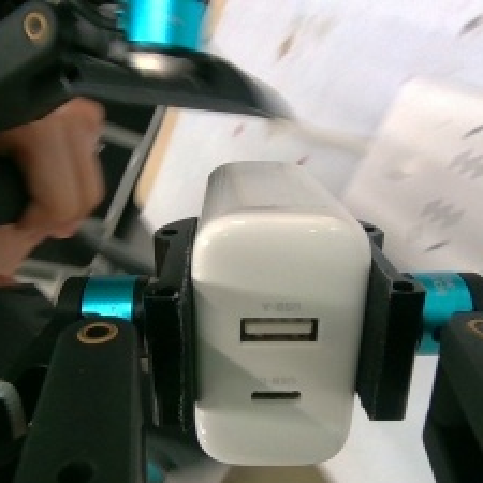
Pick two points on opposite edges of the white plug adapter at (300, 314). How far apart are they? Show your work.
Actual size ~ 3.1 cm
Endpoints: (196, 314), (361, 314)
Size in the image = 361 - 196 = 165 px
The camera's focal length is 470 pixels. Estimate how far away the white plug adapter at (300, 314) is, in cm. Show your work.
Distance from the camera = focal length * actual size / size in the image = 470 * 3.1 / 165 = 8.8 cm
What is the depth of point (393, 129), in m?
0.245
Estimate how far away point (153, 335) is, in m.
0.082
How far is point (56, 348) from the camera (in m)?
0.070
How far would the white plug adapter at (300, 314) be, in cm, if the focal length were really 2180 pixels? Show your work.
Distance from the camera = focal length * actual size / size in the image = 2180 * 3.1 / 165 = 41.0 cm
